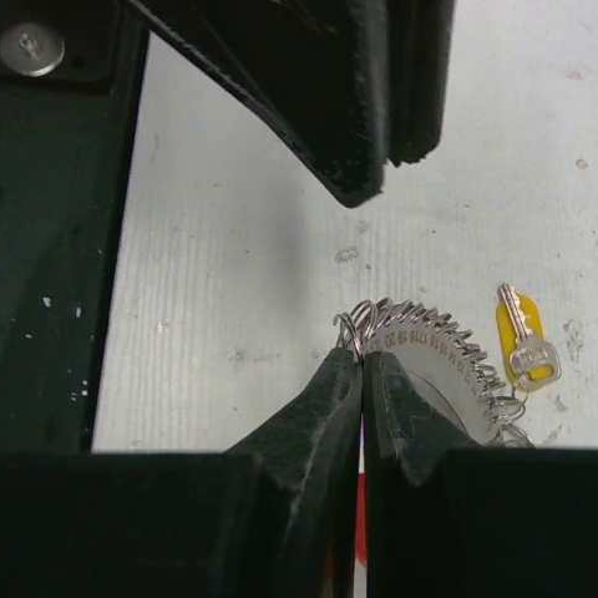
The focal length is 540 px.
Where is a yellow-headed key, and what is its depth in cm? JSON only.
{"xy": [532, 360], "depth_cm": 26.9}
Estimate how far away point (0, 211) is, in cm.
24.9
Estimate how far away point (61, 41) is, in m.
0.270
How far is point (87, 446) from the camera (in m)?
0.232
